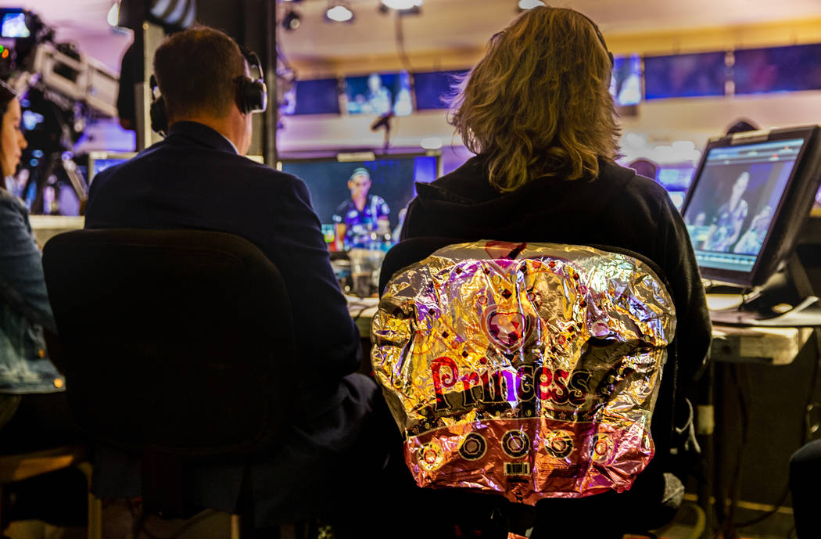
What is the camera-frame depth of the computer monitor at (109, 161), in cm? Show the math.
Edge pixels: (87, 182), (136, 152)
Physical span parallel to the image plane ~ 19.7 cm
Apparent span = sqrt((136 - 87)**2 + (182 - 152)**2) = 57 px
Focal length ~ 650 px
Distance = focal length * physical span / apparent span = 650 * 19.7 / 57 = 224.6 cm
